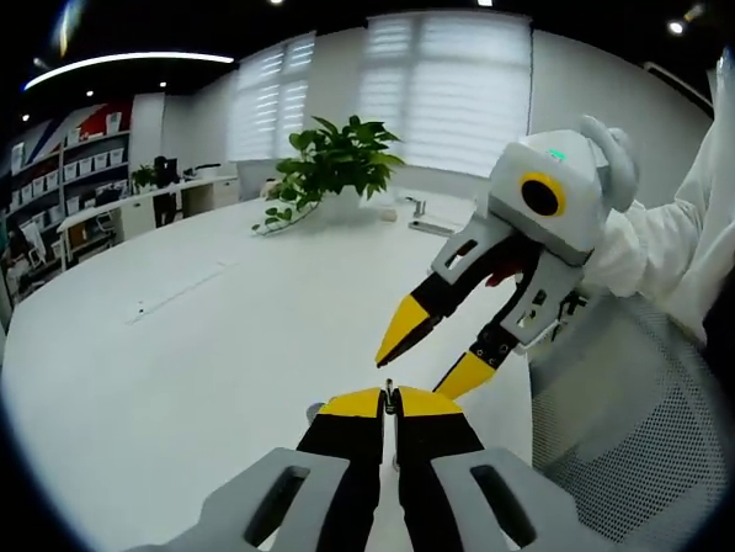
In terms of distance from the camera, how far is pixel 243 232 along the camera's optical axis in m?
0.72

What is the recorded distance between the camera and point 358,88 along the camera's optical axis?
2131 mm

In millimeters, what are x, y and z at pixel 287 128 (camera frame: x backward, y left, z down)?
(-2656, 982, -1747)

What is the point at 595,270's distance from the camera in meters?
0.15

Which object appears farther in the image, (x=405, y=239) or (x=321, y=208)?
(x=321, y=208)

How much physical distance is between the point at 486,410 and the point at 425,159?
89.73 inches

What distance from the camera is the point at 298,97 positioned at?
8.052 feet

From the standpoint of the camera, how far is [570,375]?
0.711 ft

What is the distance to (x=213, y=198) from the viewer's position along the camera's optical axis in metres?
2.50

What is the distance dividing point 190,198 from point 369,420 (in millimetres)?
3732

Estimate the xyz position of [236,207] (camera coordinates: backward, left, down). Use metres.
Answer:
(-1.051, 0.597, -0.307)

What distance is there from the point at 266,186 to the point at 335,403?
5.251ft

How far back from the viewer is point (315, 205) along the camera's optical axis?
2.543 ft

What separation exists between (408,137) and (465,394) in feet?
7.71

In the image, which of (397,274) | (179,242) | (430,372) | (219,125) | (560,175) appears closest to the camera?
(560,175)

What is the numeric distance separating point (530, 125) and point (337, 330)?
7.653 ft

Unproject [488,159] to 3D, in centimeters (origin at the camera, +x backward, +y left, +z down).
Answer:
(-189.7, -101.7, -100.0)

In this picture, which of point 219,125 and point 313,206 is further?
point 219,125

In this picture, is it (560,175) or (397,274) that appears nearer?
(560,175)

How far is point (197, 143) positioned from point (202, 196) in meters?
1.99

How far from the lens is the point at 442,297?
0.15 meters

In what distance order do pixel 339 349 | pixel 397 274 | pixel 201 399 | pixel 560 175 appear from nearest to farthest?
pixel 560 175 → pixel 201 399 → pixel 339 349 → pixel 397 274

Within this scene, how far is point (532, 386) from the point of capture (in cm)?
26.7
